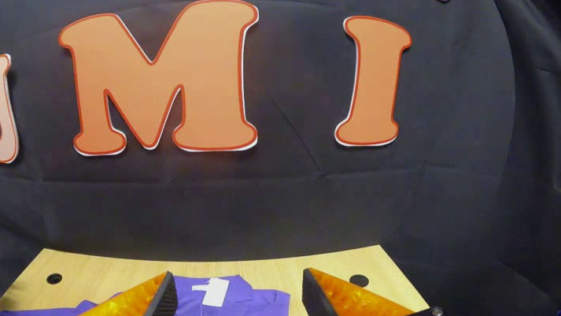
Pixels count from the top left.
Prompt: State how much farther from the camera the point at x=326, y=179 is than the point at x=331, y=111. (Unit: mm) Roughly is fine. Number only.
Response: 71

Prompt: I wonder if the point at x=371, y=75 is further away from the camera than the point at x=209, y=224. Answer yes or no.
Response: No

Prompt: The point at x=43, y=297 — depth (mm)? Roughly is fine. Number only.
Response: 315

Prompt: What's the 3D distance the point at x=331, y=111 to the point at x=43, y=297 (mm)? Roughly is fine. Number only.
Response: 841

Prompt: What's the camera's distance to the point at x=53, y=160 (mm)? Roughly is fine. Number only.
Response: 362

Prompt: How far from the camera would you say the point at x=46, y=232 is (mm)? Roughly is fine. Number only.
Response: 439

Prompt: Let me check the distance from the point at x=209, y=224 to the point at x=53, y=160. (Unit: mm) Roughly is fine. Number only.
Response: 386

